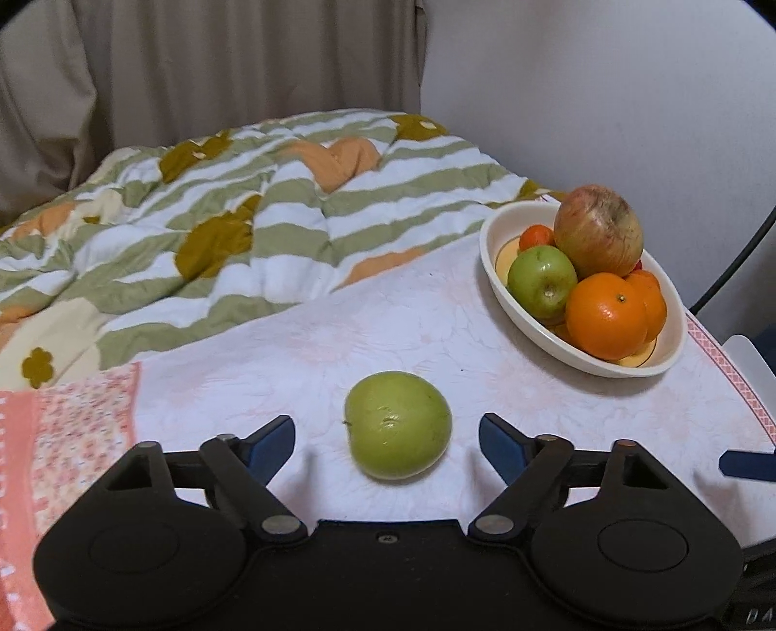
Question: From this photo, how wide is the green apple seen at x=397, y=417? I need it in cm.
Answer: I'd estimate 5cm.

Question: Given the bowl seen at x=513, y=218 and the green apple seen at x=397, y=417, return the one closer to the camera.
Answer: Closer: the green apple

Question: What's the 3D distance the striped flowered quilt seen at x=187, y=241 to the bowl seen at x=513, y=218? I need it in cm.
Answer: It comes to 53cm.

